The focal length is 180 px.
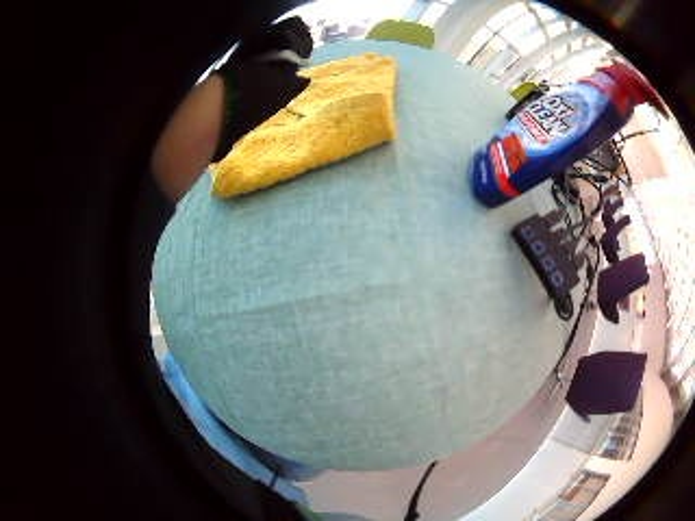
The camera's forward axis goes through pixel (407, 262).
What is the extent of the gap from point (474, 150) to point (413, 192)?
0.388ft

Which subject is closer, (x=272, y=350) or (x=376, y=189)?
(x=272, y=350)

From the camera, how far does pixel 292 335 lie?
4.02 inches

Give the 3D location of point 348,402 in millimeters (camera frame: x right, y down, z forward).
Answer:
(-44, 106, 102)

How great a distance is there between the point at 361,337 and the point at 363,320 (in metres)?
0.013

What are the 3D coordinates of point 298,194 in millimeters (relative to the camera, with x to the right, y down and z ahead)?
(-91, -57, 123)

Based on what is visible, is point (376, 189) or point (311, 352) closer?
point (311, 352)

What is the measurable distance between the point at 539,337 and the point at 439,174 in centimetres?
22.2

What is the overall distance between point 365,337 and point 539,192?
0.308 m

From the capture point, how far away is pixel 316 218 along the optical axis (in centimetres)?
12.4

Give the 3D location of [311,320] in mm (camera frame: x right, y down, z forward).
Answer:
(-67, 40, 109)

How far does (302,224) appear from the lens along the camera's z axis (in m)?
0.120

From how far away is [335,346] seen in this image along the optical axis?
0.361 ft

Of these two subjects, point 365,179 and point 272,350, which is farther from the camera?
point 365,179

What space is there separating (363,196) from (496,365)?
0.199 meters

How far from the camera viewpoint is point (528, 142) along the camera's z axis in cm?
9.5

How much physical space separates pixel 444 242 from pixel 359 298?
8.3 cm

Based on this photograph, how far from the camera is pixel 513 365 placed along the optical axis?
0.148 m

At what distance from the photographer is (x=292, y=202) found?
0.121m

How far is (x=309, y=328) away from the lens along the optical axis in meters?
0.107

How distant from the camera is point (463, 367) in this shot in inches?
5.23
